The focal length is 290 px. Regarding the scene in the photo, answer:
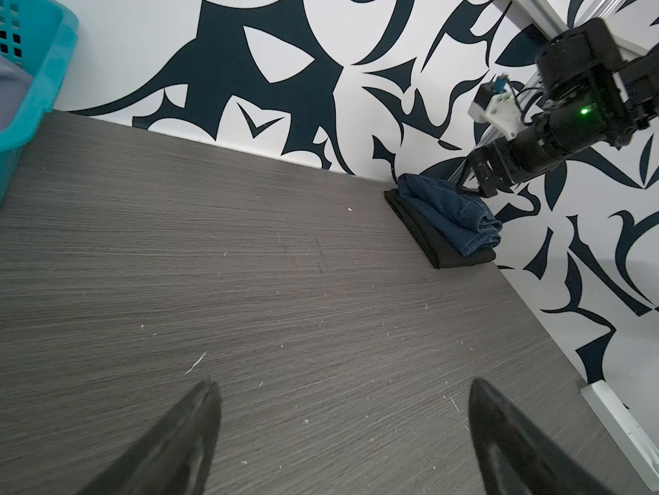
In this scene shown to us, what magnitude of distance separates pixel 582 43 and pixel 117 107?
605 mm

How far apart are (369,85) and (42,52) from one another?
467 mm

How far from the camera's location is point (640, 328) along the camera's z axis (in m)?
0.543

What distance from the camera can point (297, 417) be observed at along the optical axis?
0.932 feet

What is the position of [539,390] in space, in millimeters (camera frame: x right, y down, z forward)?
(344, 217, 478)

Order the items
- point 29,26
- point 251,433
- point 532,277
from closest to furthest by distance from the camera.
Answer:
point 251,433 < point 29,26 < point 532,277

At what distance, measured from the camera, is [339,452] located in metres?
0.282

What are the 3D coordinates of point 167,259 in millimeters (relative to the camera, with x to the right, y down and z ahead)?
(-174, 11, 322)

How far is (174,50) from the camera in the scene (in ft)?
1.325

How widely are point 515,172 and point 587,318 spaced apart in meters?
0.437

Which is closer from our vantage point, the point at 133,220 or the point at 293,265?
the point at 133,220

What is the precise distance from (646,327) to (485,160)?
477mm

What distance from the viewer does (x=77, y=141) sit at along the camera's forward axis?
36.2 cm

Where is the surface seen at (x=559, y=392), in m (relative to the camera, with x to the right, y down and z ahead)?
(0.393, 0.230, 0.498)

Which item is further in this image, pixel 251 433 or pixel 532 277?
pixel 532 277

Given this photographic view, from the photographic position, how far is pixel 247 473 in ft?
0.795

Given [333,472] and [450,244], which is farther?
[450,244]

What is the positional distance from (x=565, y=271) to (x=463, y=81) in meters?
0.457

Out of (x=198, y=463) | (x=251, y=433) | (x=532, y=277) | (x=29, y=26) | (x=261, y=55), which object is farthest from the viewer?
(x=532, y=277)

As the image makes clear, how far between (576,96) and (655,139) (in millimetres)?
390

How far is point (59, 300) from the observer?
0.838ft

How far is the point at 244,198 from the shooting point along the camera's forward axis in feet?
1.440

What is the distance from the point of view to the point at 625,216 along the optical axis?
0.556m
